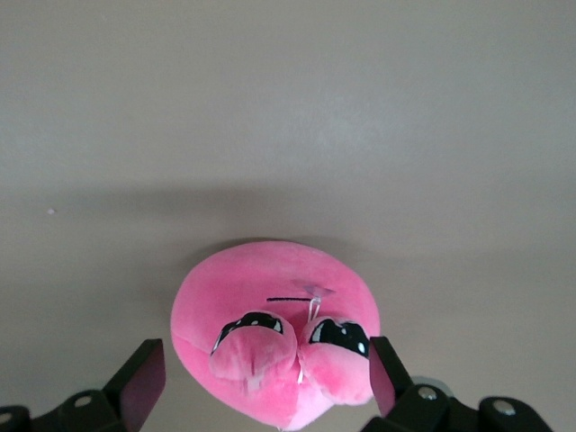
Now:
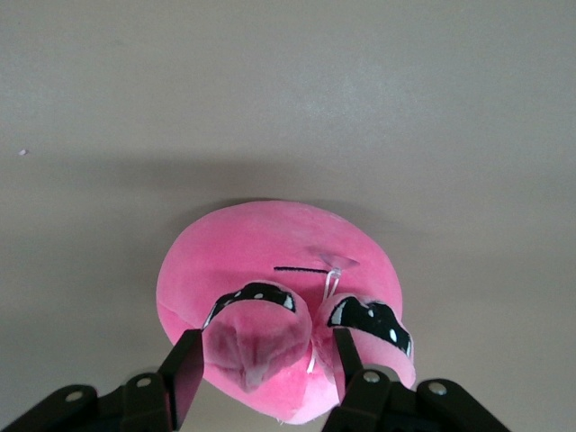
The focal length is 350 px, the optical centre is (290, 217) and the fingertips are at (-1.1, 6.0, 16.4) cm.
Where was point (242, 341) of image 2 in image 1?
[243, 358]
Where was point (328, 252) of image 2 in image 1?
[310, 283]
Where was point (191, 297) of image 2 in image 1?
[201, 327]
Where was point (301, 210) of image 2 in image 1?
[288, 248]
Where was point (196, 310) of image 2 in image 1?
[206, 337]
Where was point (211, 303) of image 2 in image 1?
[218, 331]
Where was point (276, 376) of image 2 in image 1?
[273, 388]
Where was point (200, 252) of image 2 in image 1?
[206, 289]
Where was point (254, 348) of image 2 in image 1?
[252, 363]
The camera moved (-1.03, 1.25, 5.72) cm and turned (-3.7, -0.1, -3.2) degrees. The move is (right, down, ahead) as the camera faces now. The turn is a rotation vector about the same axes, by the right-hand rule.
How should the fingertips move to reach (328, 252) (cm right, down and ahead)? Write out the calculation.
In image 1: (310, 283)
Lens distortion: small
Corrected for the turn = (310, 283) rotated by (3.7, 0.1, 3.2) degrees = (307, 261)
Shift in x = 307 - 328 = -21 px
Pixels from centre = 307 - 290 = 17 px
Depth = (focal length * move right - pixels from centre * move ahead) / shift = (350 * (-1.03) - 17 * 5.72) / (-21) = (-360.5 - 97.24) / (-21) = -457.74 / (-21) = 21.8 cm
Right of the camera = (x - centre x) * depth / focal length = (328 - 290) * 21.8 / 350 = 2.4 cm
Down from the camera = (y - centre y) * depth / focal length = (252 - 217) * 21.8 / 350 = 2.2 cm
From the fingertips = (right, down, depth) - fingertips = (2.4, 2.2, 21.8) - (-1.1, 6.0, 16.4) = (3.5, -3.8, 5.4) cm
If I closed now, would that point be between the fingertips? no
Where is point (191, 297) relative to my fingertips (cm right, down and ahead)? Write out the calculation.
In image 1: (201, 327)
Lens distortion: small
Corrected for the turn = (201, 327) rotated by (3.7, 0.1, 3.2) degrees = (198, 298)
Shift in x = 198 - 191 = 7 px, too small to triangulate
Depth by eye: about 22.0 cm
Right of the camera = (x - centre x) * depth / focal length = (191 - 290) * 22.0 / 350 = -6.2 cm
Down from the camera = (y - centre y) * depth / focal length = (297 - 217) * 22.0 / 350 = 5.0 cm
From the fingertips = (right, down, depth) - fingertips = (-6.2, 5.0, 22.0) - (-1.1, 6.0, 16.4) = (-5.1, -1.0, 5.6) cm
If I closed now, would that point be between the fingertips? no
